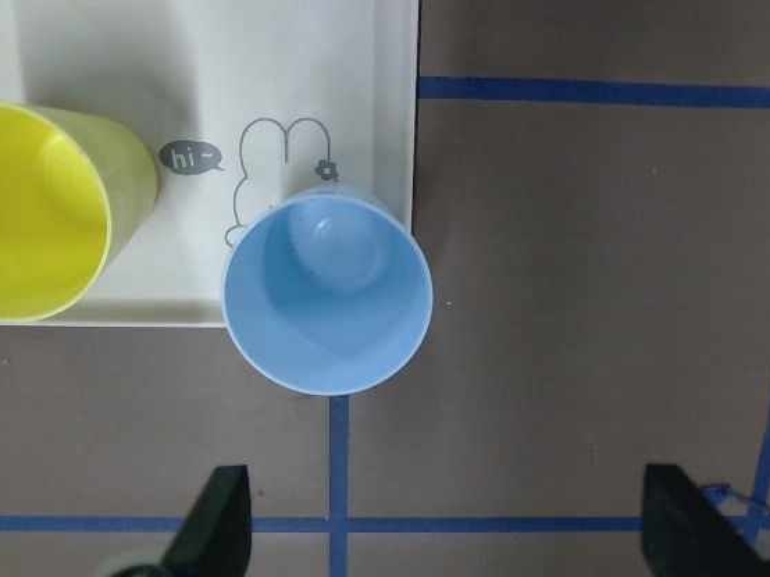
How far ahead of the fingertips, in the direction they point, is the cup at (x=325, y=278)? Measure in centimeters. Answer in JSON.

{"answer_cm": 16.0}

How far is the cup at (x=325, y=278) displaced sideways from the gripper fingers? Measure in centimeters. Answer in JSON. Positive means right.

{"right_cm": -5.1}

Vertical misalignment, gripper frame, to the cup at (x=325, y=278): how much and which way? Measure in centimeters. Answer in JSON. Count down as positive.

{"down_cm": -2.3}

